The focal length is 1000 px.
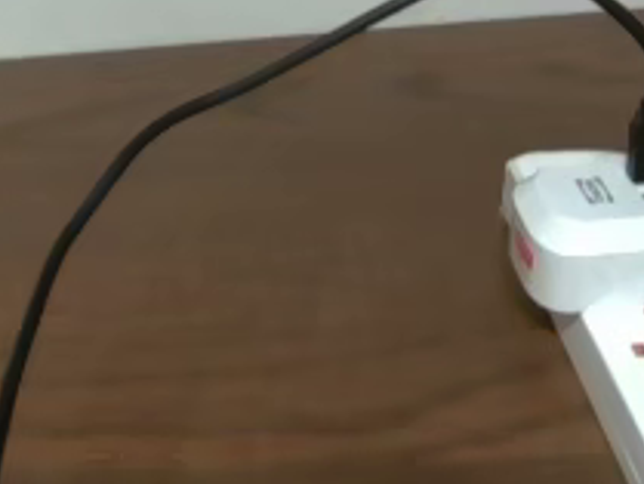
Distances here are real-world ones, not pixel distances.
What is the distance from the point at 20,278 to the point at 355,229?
5.71 inches

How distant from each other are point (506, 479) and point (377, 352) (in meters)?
0.070

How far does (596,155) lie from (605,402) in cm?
9.1

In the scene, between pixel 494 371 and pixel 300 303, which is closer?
pixel 494 371

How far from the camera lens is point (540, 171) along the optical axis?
14.55 inches

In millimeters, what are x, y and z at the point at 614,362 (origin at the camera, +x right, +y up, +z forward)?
(91, -37, 329)

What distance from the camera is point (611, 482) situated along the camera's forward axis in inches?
12.50

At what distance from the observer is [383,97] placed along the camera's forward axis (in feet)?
1.754

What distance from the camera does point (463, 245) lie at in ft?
1.384

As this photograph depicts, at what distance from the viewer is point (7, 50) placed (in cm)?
60.4

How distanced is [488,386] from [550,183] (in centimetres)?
7.4

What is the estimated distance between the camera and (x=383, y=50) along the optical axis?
58.4 centimetres

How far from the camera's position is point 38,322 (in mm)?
390

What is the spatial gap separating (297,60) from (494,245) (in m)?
0.205

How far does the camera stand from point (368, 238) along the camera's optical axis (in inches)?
16.88

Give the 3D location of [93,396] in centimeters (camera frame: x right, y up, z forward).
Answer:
(-8.2, -5.5, 35.6)

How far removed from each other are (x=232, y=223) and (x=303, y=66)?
0.536ft

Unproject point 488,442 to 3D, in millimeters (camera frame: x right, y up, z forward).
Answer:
(52, -64, 333)

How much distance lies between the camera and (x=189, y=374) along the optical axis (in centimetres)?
36.3
